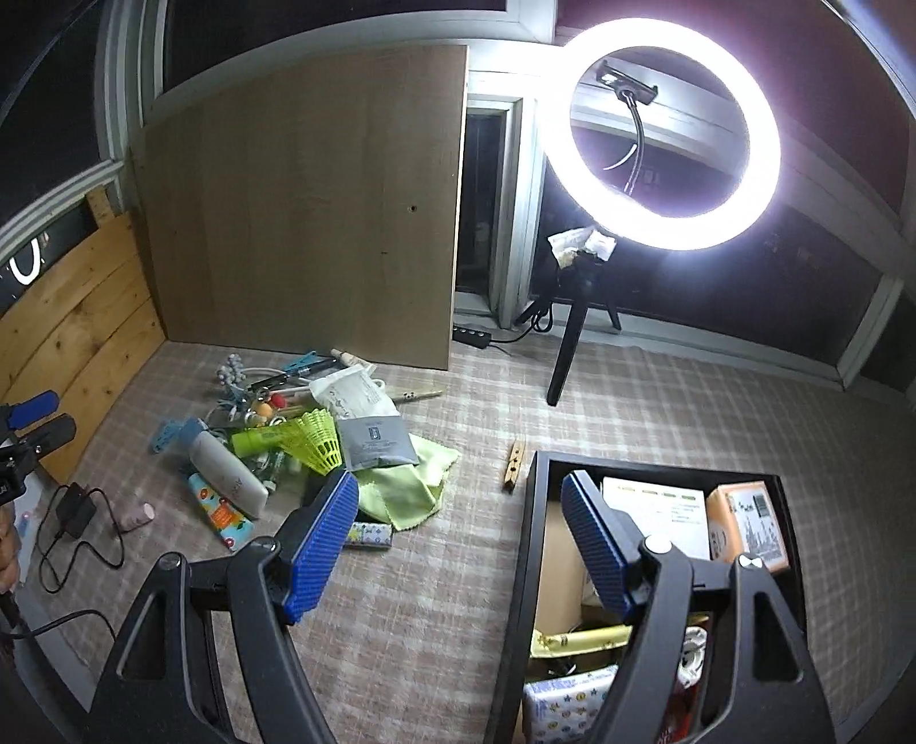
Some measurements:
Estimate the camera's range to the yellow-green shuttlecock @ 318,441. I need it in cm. 31.7
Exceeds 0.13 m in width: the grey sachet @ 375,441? No
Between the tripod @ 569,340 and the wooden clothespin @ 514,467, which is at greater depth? tripod
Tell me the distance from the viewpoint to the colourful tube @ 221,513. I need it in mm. 290
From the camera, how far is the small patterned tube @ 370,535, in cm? 29.2
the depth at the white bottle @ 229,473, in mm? 299
